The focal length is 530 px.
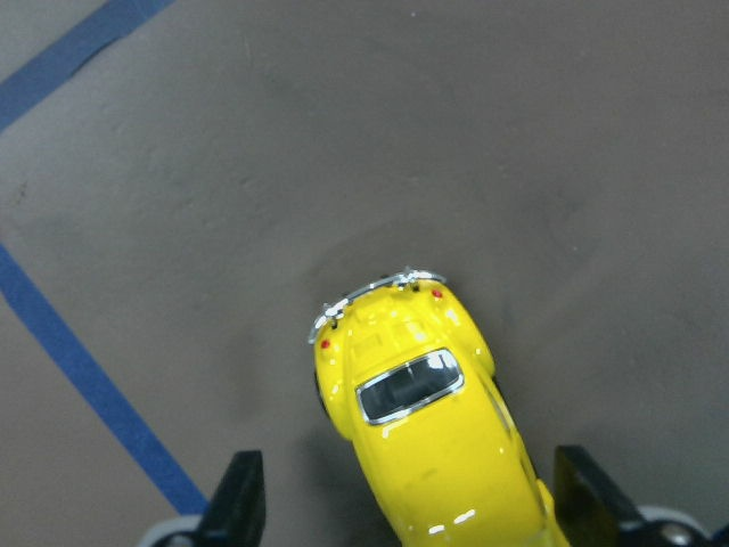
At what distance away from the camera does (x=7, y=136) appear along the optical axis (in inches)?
5.81

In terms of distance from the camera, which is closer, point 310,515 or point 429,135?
point 310,515

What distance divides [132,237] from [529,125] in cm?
11.8

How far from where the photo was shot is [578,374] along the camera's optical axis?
163 mm

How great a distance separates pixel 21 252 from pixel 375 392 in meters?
0.111

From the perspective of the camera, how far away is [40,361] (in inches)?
6.21

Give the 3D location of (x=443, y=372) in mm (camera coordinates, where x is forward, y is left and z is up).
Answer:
(128, -19, -24)

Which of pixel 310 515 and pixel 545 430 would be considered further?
pixel 545 430

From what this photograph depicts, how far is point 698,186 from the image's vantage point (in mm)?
154

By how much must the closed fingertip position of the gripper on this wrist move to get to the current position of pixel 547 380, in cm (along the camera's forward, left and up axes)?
(0.2, -4.4, 2.5)

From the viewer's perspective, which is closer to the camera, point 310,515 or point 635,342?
point 310,515

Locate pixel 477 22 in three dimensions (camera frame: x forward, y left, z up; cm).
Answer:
(14.6, -3.1, 6.9)

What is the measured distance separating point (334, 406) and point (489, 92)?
9.6cm

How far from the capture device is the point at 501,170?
0.500 feet

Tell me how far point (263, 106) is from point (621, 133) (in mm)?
102

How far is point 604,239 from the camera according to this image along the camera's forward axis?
0.156m

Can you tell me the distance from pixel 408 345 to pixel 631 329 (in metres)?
0.076

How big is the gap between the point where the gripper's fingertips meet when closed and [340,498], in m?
0.025

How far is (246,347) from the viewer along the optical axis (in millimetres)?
159

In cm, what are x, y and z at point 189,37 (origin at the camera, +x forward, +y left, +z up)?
(14.5, 4.8, 6.5)

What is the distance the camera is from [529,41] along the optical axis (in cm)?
14.7

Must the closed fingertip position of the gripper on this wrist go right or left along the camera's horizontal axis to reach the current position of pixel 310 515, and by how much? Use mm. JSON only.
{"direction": "left", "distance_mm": 24}

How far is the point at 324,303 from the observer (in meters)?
0.157
